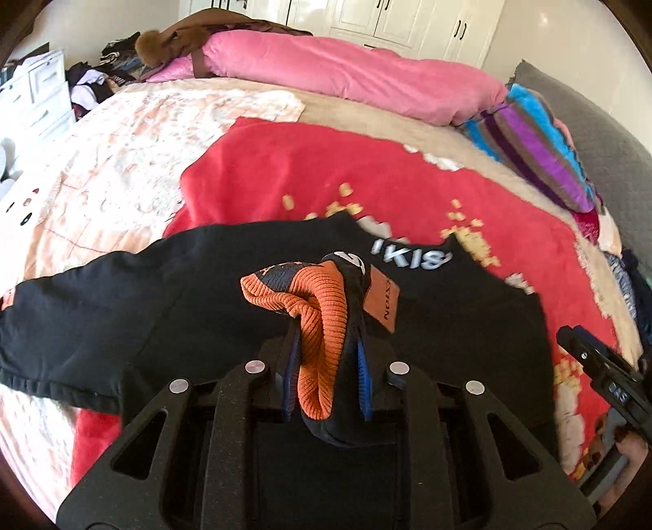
The range from the camera to the black shirt near 122,294 is 15 cm.
The depth of the pink duvet near 346,69 is 52 cm.
Seen from the camera, the spot at 335,154 lies at a depth of 33 cm.
From the lens, the spot at 177,135 is about 33 cm away.
From the look of it, the brown label near 383,297 is 16 cm from the camera.
The distance of the spot at 177,135 from the black shirt near 122,294 is about 31 cm.
